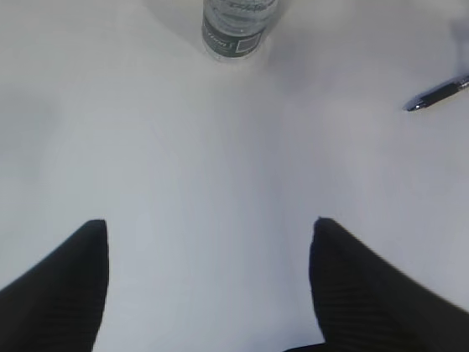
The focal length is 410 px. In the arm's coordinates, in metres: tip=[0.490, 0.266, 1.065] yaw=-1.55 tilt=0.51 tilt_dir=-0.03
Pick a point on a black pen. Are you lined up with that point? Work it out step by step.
Black pen: at (455, 86)
Where the gripper would land: (196, 214)
Error right in the picture ≈ 0.261 m
Error up in the picture ≈ 0.132 m
Picture right, in the arm's axes = (cos(yaw), sin(yaw)) = (cos(-1.55), sin(-1.55)) = (0.021, -1.000)
Picture up, in the arm's axes = (-sin(yaw), cos(yaw)) = (1.000, 0.021)
Move = error right × picture right + error up × picture up = 0.261 × (0.021, -1.000) + 0.132 × (1.000, 0.021) = (0.137, -0.258) m
New position = tip + move = (0.490, 0.266) + (0.137, -0.258) = (0.627, 0.008) m
Distance to move = √(0.137² + (-0.258)²) = 0.292 m
Lined up (within 0.02 m)? 0.292 ≥ 0.02, so no
